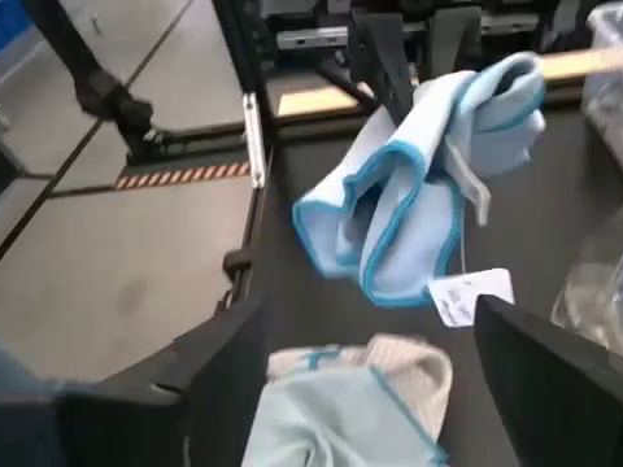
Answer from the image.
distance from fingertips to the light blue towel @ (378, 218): 96mm.
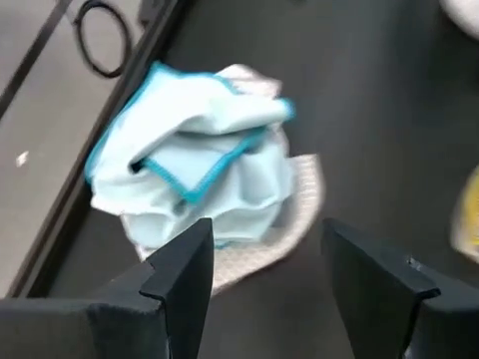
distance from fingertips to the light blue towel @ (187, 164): 106mm.
